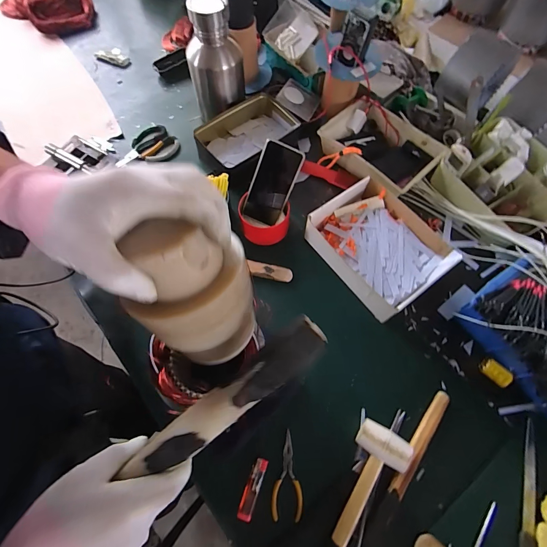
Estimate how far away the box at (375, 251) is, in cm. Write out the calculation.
Edge pixels: (336, 195), (423, 292)
True size parallel to the image plane ≈ 26.2 cm
Apparent size = sqrt((423 - 336)^2 + (292 - 195)^2) = 130 px
Focal length ≈ 310 px
Depth = focal length * true size / apparent size = 310 * 26.2 / 130 = 62.5 cm
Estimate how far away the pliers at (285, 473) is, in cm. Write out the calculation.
Edge pixels: (286, 429), (297, 522)
True size parallel to the image plane ≈ 14.8 cm
Apparent size = sqrt((297 - 286)^2 + (522 - 429)^2) = 94 px
Depth = focal length * true size / apparent size = 310 * 14.8 / 94 = 48.8 cm
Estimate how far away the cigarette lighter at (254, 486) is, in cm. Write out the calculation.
Edge pixels: (262, 458), (242, 521)
True size parallel to the image plane ≈ 10.4 cm
Apparent size = sqrt((262 - 242)^2 + (521 - 458)^2) = 66 px
Depth = focal length * true size / apparent size = 310 * 10.4 / 66 = 48.8 cm
